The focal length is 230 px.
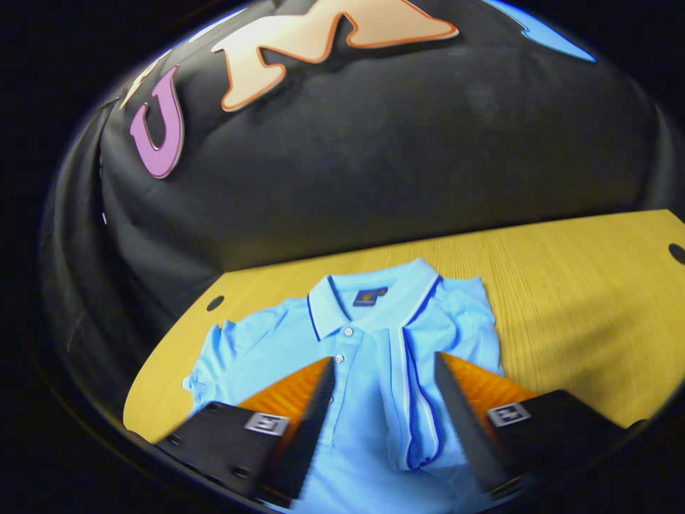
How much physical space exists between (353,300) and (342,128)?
0.253 metres

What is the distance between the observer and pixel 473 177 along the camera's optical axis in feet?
0.807

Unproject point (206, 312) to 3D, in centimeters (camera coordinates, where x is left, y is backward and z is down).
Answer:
(30.1, -41.8, 12.9)

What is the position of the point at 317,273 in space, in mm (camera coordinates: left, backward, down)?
(42, -383, 32)

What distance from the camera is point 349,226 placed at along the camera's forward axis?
36.1 cm

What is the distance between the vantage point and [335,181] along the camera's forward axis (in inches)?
12.19

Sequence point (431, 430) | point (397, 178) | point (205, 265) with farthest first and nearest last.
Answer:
point (205, 265) > point (397, 178) > point (431, 430)

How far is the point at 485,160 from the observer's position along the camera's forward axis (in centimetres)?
22.4

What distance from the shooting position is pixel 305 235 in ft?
1.313

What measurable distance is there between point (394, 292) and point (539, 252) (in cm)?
20.1

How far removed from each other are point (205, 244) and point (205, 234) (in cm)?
4.0

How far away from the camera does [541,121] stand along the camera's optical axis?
15.1 centimetres

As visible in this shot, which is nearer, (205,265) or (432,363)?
(432,363)

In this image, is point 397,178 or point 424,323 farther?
point 397,178

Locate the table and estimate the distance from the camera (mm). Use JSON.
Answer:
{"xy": [567, 285], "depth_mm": 150}

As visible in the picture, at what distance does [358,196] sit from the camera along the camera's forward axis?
318 mm

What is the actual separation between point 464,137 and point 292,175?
0.246m

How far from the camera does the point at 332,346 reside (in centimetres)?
22.0
